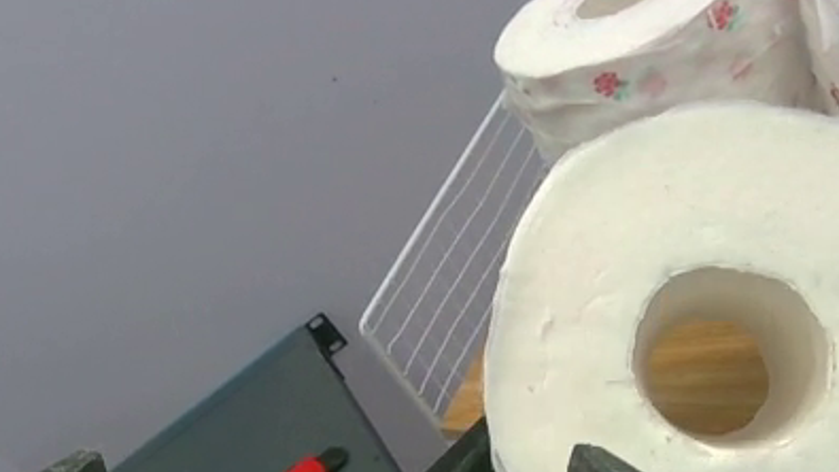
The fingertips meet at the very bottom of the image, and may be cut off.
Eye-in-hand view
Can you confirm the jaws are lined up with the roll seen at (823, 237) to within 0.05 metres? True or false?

False

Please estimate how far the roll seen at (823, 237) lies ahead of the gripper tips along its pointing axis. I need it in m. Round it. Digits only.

0.05

